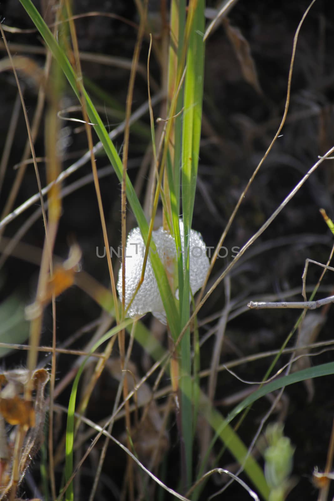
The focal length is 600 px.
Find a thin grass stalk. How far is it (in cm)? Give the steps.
Location: (52, 217)
Edge pixels: (52, 494), (55, 66)
Size in pixels = sqrt((55 - 52)^2 + (494 - 66)^2) = 428 px
Physical size: about 8.9 cm
Distance = focal length * physical size / size in pixels = 600 * 8.9 / 428 = 12.5 cm
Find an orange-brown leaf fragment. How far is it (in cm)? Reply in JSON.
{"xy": [58, 283], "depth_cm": 11.7}
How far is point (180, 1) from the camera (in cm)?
16.8
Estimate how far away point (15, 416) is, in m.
0.137
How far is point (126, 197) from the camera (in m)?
0.166
